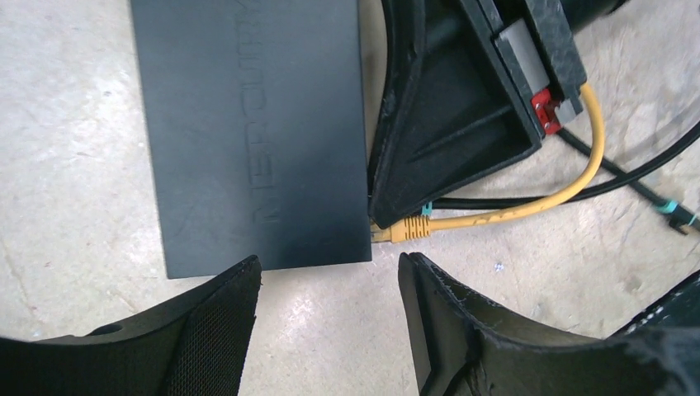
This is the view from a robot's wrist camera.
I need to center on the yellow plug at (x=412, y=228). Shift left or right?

Right

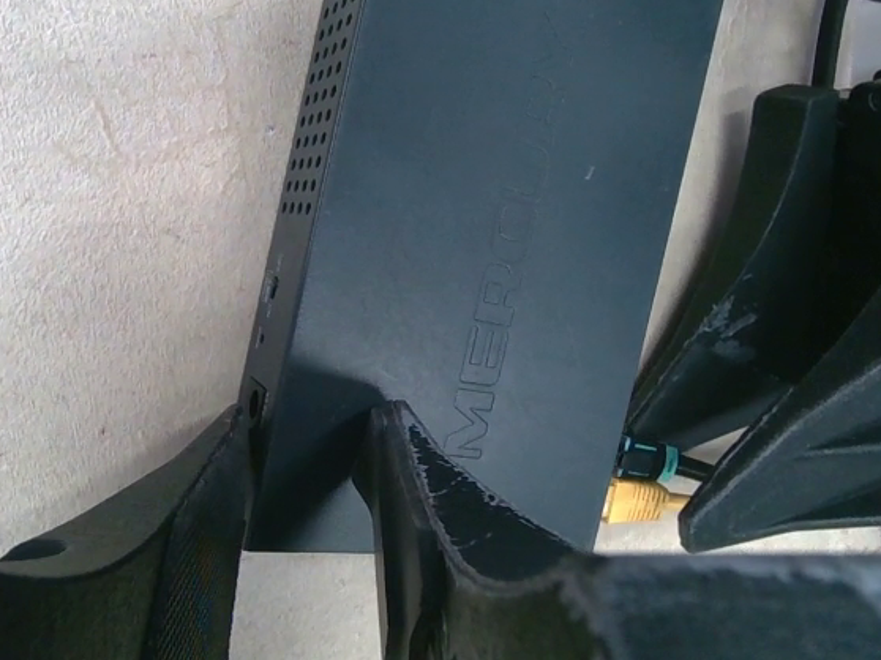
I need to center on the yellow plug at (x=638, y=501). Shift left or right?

Right

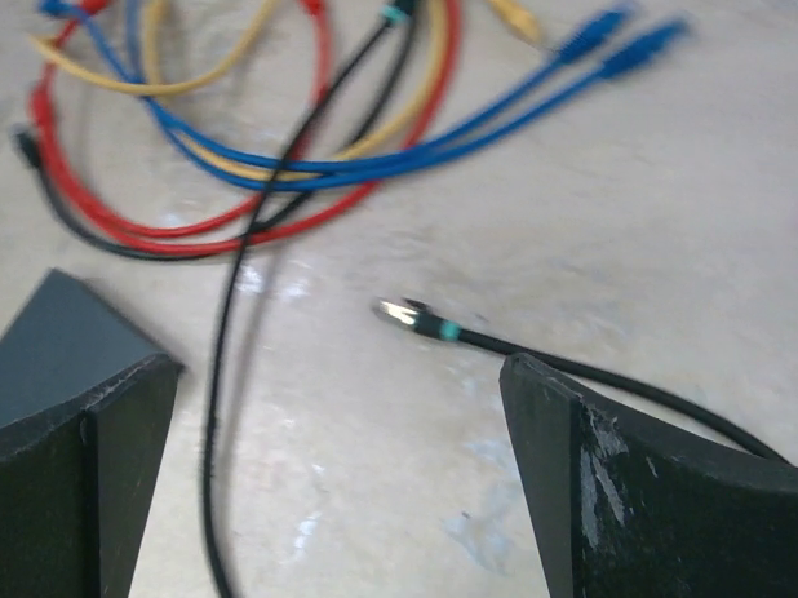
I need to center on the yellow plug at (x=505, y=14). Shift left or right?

Right

